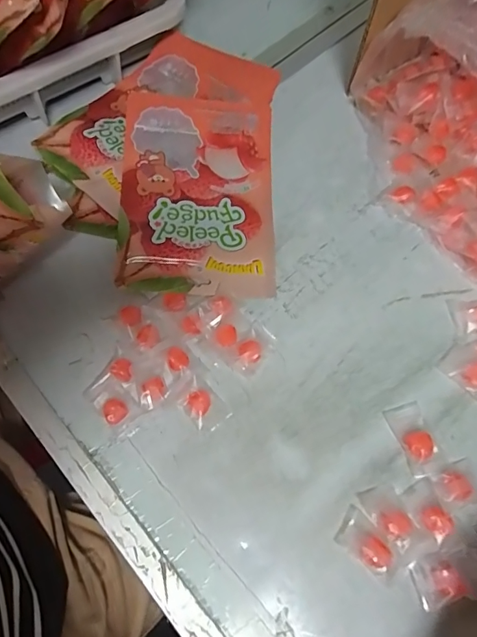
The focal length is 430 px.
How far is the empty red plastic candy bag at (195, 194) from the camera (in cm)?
43.5
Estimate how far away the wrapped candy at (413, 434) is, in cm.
35.6
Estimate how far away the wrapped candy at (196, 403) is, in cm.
37.8
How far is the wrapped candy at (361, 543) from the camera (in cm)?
32.9
